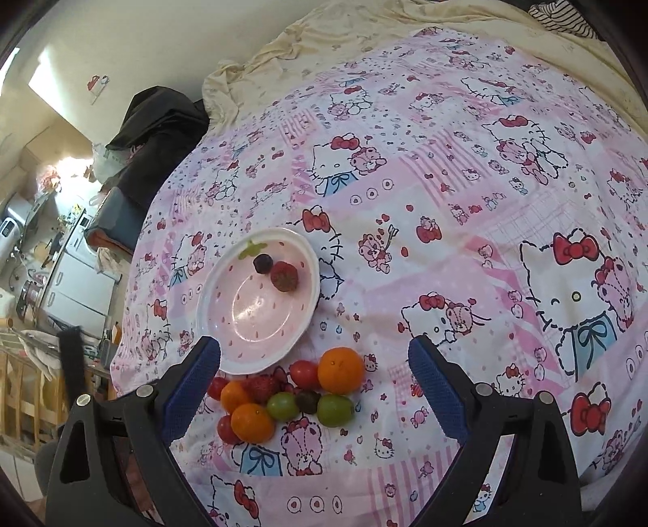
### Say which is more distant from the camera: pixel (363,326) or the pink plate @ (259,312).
That's the pink plate @ (259,312).

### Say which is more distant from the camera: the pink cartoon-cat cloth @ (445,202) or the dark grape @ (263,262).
That's the dark grape.

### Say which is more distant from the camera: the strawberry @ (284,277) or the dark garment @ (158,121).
That's the dark garment.

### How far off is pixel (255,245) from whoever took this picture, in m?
0.359 metres.

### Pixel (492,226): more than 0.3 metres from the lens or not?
no

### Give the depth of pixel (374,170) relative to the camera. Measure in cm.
30.6 centimetres, roughly.

